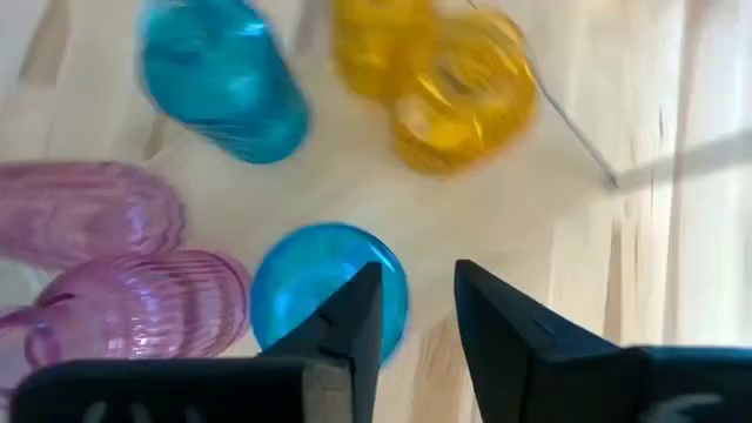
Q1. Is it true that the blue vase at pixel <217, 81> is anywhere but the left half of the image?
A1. No.

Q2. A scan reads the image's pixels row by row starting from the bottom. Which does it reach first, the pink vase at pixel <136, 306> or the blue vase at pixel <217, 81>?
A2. The pink vase.

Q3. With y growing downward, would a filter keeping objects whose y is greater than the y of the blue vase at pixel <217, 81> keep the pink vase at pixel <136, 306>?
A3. Yes.

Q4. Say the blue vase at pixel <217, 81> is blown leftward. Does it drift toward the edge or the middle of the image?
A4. The edge.

